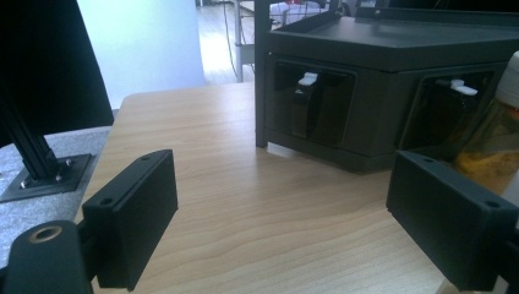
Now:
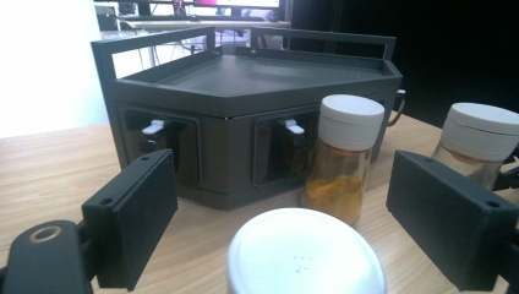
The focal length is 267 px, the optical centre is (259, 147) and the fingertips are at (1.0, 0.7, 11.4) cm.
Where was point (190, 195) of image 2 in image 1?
[324, 154]
